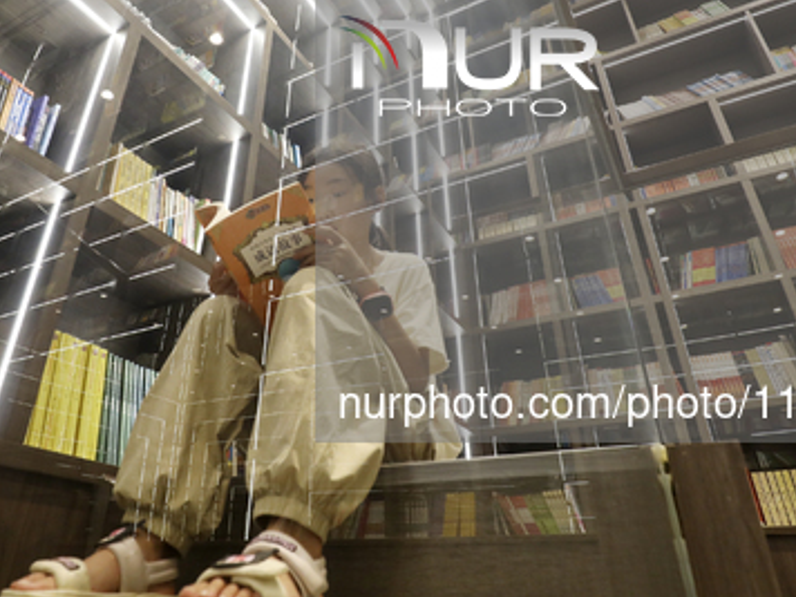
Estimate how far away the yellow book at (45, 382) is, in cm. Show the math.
Edge pixels: (55, 332), (33, 446)
True span ~ 26.0 cm
Apparent span = sqrt((55 - 33)**2 + (446 - 332)**2) = 116 px
Focal length ~ 570 px
Distance = focal length * true span / apparent span = 570 * 26.0 / 116 = 127.8 cm
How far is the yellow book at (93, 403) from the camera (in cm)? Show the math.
Edge pixels: (99, 347), (85, 459)
True span ~ 26.7 cm
Apparent span = sqrt((99 - 85)**2 + (459 - 347)**2) = 113 px
Distance = focal length * true span / apparent span = 570 * 26.7 / 113 = 134.7 cm
